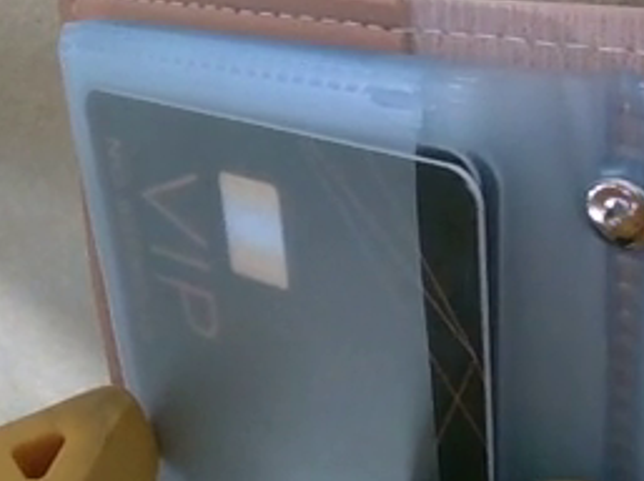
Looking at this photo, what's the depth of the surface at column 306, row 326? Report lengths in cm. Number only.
10.0
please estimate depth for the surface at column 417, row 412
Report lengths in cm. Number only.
9.4
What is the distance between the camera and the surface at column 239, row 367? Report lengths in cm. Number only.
11.1
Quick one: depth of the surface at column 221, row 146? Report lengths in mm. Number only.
100
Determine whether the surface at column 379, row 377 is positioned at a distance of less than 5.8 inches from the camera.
Yes.
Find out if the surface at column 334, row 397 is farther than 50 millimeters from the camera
Yes.
